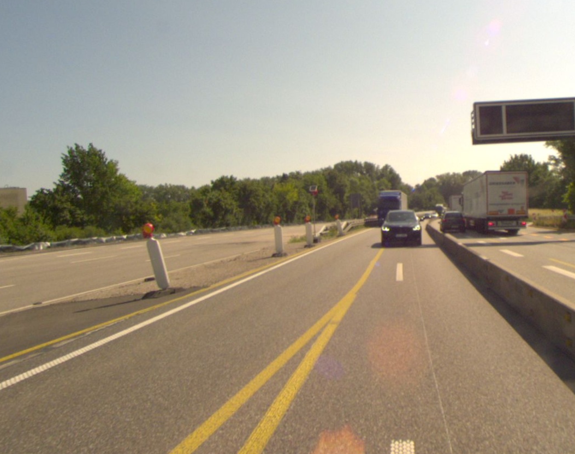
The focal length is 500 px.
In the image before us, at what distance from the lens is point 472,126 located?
25553 millimetres

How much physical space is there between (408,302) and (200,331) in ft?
11.9

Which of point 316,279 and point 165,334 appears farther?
point 316,279

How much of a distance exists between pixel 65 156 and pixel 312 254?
67.1 m

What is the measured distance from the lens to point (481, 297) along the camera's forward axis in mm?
8878

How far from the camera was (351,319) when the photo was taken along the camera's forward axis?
7.83 meters

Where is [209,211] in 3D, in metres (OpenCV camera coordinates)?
(-9.63, -2.21, 73.58)

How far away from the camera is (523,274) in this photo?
11560 millimetres

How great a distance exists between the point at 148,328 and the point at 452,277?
7064mm

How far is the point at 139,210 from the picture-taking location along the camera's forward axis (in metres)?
62.5

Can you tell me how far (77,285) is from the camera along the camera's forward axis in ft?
59.3

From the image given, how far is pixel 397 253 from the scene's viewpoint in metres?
19.2

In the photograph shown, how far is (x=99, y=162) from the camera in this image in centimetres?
7944

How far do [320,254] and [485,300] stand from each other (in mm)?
12132

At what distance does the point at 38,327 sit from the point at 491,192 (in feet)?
78.4

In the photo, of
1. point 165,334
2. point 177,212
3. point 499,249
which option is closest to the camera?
point 165,334

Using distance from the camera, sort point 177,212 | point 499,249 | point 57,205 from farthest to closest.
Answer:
point 57,205 → point 177,212 → point 499,249

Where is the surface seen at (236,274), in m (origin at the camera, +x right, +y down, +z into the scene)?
(-1.32, 1.45, 16.03)

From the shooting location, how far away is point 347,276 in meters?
13.1

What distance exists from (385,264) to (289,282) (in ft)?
14.0

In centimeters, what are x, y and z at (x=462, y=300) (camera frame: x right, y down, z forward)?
(322, 135, 858)

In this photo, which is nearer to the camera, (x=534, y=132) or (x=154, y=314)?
(x=154, y=314)

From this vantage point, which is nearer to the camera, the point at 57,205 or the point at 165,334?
the point at 165,334
